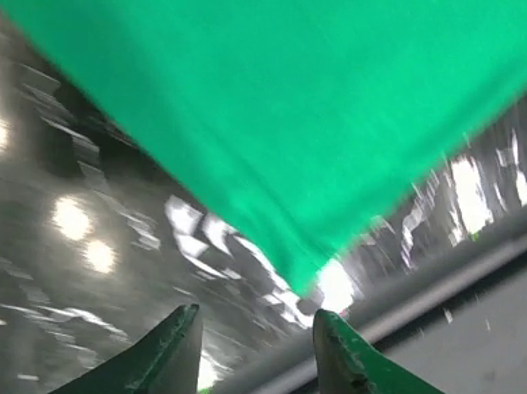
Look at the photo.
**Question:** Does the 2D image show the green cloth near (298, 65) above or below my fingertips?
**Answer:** above

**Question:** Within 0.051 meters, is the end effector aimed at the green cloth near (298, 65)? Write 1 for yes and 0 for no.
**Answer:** 1

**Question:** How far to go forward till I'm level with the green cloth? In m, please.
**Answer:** 0.076

